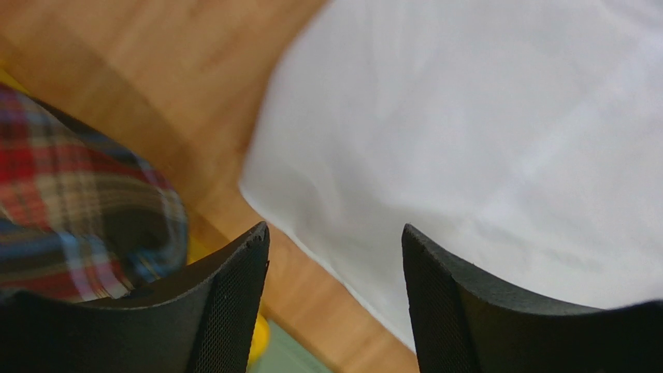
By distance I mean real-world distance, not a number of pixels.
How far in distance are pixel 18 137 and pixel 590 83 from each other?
0.410 metres

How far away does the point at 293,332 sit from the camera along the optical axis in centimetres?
33.4

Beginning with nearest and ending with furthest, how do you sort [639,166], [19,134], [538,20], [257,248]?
[257,248] → [19,134] → [538,20] → [639,166]

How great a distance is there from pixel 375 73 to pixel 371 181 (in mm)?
94

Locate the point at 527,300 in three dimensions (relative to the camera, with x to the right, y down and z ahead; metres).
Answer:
(0.041, 0.024, 0.071)

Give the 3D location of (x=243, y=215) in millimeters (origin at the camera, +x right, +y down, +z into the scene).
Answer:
(-86, 24, 310)

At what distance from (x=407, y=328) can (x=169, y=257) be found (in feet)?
0.770

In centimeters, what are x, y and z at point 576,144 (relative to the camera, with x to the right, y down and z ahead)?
(22.0, -4.1, 30.4)

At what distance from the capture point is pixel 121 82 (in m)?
0.285

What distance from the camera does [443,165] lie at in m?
0.302

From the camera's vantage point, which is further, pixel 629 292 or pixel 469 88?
pixel 629 292

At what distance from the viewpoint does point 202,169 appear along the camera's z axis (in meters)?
0.301

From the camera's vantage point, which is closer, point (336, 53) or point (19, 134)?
point (19, 134)

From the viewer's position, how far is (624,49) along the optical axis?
0.287m

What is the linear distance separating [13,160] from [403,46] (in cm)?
26.9

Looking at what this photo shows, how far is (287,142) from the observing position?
11.73 inches

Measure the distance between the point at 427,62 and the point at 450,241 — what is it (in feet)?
0.537

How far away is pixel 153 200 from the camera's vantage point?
216 millimetres

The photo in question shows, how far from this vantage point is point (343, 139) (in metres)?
0.299

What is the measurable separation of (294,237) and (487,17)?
251mm

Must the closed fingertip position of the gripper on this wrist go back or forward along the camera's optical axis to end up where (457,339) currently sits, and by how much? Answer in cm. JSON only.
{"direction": "back", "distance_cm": 7.0}

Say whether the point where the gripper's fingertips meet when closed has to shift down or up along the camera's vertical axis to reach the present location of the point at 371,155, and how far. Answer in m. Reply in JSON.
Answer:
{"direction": "up", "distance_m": 0.050}

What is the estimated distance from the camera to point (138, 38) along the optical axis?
27.9 centimetres

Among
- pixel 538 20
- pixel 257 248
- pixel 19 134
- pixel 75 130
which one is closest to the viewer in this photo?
pixel 257 248

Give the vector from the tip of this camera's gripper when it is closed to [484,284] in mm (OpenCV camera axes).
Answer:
(38, 5, -65)

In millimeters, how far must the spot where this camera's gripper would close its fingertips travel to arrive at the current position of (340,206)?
161

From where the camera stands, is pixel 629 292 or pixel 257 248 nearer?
pixel 257 248
